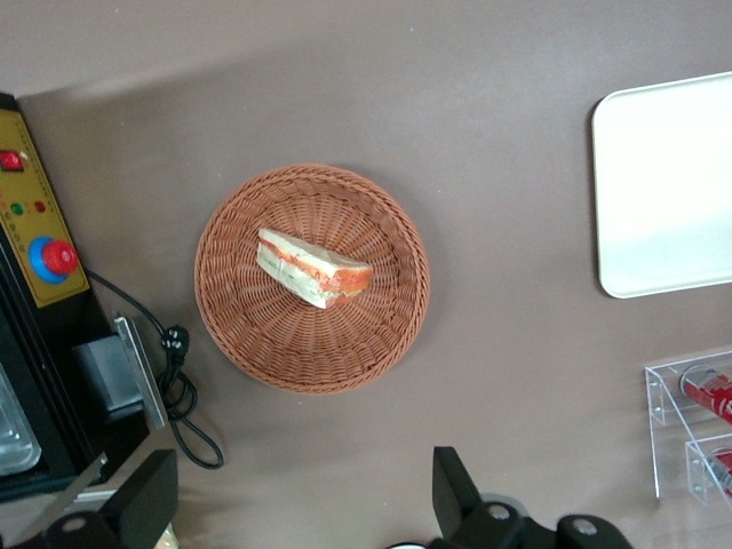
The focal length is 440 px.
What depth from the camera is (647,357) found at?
0.62 metres

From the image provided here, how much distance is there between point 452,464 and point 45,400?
501mm

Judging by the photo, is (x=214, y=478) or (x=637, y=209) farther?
(x=214, y=478)

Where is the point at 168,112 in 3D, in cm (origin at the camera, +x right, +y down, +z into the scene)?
(-25.9, -21.6, 56.9)

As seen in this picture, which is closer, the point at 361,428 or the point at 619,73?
the point at 619,73

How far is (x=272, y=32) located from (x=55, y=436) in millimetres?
529

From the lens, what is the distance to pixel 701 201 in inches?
22.50

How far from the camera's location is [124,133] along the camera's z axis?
0.57 meters

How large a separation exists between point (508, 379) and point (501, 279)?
14.4 cm

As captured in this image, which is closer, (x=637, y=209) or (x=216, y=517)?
(x=637, y=209)

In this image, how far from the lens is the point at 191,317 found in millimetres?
619

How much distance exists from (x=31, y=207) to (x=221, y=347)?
0.28 metres

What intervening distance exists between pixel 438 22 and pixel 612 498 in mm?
709

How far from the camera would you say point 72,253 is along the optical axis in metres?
0.56

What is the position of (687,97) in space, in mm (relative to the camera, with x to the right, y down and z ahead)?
(396, -227, 548)

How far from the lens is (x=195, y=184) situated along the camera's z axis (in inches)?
23.05

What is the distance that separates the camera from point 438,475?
0.447 ft

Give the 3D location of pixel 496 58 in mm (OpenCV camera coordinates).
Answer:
(159, -276, 549)

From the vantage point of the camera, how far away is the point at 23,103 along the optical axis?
56.8 centimetres

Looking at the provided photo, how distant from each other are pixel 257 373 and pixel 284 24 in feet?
1.44

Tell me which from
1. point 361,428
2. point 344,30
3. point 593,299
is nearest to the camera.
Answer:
point 344,30

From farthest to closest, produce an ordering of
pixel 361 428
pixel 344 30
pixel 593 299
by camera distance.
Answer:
pixel 361 428 → pixel 593 299 → pixel 344 30

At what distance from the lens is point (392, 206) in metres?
0.54
